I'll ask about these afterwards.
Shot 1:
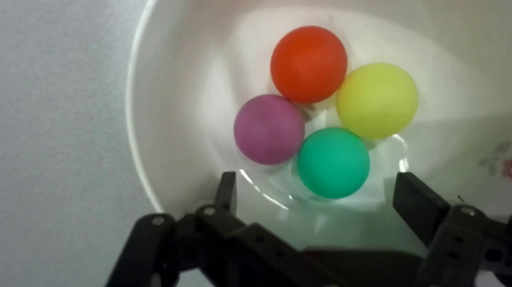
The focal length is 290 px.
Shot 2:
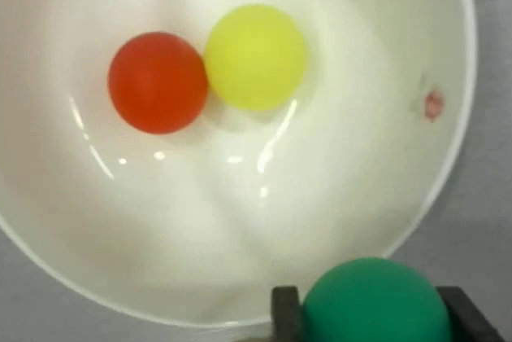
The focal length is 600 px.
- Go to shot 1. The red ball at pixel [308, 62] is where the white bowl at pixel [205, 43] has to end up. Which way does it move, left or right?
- right
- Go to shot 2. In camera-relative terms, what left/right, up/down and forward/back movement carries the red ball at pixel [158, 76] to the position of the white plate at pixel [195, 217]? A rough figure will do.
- right: 1 cm, down: 5 cm, forward: 4 cm
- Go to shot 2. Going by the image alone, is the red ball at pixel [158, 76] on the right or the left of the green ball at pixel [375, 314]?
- left
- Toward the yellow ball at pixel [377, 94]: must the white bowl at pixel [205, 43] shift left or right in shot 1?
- right
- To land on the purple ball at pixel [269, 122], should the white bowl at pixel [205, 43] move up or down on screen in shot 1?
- down
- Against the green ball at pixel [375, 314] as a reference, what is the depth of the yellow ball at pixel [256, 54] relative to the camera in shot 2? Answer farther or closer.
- farther
